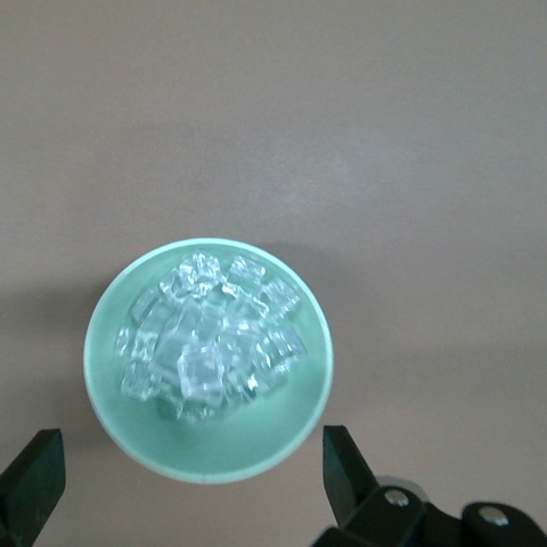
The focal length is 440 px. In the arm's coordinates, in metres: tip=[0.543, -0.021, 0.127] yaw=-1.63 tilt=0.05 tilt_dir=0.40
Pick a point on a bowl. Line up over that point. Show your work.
Bowl: at (197, 451)
Where the gripper would land: (207, 364)
Error right in the image ≈ -0.005 m
Error up in the image ≈ -0.050 m
Image right, in the arm's axes = (cos(yaw), sin(yaw)) = (cos(-1.63), sin(-1.63)) = (-0.059, -0.998)
Image up, in the arm's axes = (-sin(yaw), cos(yaw)) = (0.998, -0.059)
Move = error right × image right + error up × image up = -0.005 × (-0.059, -0.998) + (-0.050) × (0.998, -0.059) = (-0.050, 0.008) m
Target = tip + move = (0.543, -0.021) + (-0.050, 0.008) = (0.493, -0.013) m
Length of the move = √((-0.050)² + 0.008²) = 0.051 m
Lined up to begin with (within 0.02 m)? 0.051 ≥ 0.02, so no
